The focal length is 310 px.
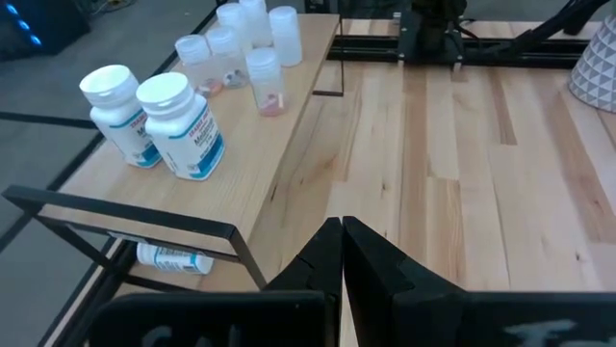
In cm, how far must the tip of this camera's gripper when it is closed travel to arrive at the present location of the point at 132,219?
19.7

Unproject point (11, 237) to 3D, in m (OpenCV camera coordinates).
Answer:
(-1.421, 0.287, 1.465)

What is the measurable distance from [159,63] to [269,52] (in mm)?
2551

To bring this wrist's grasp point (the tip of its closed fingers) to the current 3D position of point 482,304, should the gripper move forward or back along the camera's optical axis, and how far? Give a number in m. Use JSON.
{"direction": "back", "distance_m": 0.075}

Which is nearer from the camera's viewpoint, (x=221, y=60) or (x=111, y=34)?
(x=221, y=60)

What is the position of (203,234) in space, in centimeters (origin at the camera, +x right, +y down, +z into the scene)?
(-8.4, 4.5, 24.4)

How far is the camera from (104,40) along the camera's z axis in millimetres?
2796

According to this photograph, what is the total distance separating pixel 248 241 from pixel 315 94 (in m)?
0.414

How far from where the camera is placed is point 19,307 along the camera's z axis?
1.236 meters

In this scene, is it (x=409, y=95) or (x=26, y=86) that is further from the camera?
(x=26, y=86)

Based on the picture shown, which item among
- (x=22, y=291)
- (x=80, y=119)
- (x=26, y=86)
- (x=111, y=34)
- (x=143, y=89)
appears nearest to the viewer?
(x=143, y=89)

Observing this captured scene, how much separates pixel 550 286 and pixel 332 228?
366 mm

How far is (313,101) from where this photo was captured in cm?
58.4

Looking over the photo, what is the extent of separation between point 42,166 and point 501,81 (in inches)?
88.66

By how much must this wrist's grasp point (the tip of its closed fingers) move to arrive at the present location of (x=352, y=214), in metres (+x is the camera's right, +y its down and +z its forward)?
(0.046, 0.031, 0.308)

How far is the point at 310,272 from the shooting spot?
6.6 cm

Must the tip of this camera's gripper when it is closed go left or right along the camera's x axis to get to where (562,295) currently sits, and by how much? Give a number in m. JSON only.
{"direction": "right", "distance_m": 0.019}

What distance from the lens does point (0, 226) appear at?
1.508 meters

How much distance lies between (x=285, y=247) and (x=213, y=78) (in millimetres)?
219

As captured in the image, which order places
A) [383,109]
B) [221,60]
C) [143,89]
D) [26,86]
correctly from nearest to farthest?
[143,89] < [221,60] < [383,109] < [26,86]

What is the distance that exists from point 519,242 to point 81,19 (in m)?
3.817

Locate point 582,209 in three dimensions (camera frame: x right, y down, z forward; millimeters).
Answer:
(345, 41, 391)

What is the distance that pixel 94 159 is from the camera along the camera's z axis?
1.012ft

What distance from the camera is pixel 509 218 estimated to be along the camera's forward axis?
39.3 centimetres

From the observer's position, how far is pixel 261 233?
0.411 m

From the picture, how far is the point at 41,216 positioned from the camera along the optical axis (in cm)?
27.1

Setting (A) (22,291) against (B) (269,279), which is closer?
(B) (269,279)
